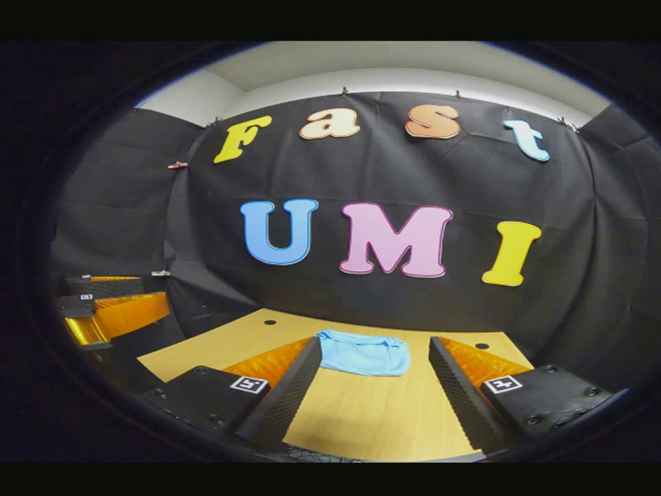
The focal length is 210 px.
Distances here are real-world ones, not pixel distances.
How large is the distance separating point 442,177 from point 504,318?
0.731 m

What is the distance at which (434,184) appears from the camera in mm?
629

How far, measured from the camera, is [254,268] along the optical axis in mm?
888

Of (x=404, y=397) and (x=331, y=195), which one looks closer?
(x=404, y=397)

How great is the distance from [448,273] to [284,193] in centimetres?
73.5

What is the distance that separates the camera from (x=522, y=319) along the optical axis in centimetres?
56.5

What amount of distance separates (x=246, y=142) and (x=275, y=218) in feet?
1.479

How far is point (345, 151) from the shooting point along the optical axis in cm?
71.7

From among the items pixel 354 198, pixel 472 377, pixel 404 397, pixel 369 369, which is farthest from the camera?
pixel 354 198

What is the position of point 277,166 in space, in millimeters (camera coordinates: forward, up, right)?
(790, 389, -240)

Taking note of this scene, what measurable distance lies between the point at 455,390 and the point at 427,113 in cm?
90.8

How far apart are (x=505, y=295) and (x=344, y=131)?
40.11 inches

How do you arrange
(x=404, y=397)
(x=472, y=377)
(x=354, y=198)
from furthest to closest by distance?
(x=354, y=198) > (x=404, y=397) > (x=472, y=377)

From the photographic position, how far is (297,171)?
80.4 centimetres

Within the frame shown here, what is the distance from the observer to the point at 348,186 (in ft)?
2.450

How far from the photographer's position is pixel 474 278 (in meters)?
0.635

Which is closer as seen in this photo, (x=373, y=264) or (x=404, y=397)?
(x=404, y=397)

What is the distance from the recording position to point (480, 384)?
0.055 meters

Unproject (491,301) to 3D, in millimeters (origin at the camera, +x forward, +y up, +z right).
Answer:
(619, -236, 636)

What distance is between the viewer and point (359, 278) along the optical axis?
80.1 cm

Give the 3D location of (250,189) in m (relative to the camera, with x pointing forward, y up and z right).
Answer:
(0.797, 0.280, -0.350)

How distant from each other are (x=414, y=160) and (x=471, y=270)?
0.507 metres

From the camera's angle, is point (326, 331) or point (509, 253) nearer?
point (509, 253)
